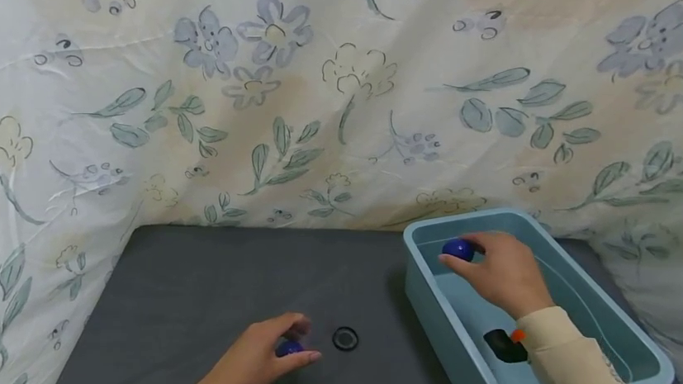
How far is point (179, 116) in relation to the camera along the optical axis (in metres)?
0.629

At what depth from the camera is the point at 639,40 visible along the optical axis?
563 millimetres

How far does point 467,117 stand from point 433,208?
235 millimetres

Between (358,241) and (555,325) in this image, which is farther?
(358,241)

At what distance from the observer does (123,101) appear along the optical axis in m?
0.521

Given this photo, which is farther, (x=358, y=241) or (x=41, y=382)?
(x=358, y=241)

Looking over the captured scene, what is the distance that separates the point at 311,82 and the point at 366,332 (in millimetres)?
491

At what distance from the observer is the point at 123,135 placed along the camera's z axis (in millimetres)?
553

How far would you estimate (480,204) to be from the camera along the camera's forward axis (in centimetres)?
80.5

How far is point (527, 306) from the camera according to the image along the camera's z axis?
1.556ft

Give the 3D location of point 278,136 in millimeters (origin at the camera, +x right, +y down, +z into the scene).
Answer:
(-110, -108, 664)

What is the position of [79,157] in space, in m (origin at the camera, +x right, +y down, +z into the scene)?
(-0.403, -0.060, 0.544)

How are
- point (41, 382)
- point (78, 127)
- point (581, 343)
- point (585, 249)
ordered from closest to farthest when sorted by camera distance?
point (581, 343) → point (78, 127) → point (41, 382) → point (585, 249)

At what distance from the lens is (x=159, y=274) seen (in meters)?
0.771

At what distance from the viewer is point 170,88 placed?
1.903ft

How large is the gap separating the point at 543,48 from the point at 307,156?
37.3 cm

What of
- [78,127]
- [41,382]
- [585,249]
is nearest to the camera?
[78,127]

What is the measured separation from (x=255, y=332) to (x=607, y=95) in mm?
625

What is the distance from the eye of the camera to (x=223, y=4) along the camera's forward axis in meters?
0.485

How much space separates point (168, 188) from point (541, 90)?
2.184 ft

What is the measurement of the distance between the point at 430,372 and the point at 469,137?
43.4 centimetres

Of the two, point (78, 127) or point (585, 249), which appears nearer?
point (78, 127)

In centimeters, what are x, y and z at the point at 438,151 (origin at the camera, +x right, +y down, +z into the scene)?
(16.0, -7.8, 68.9)
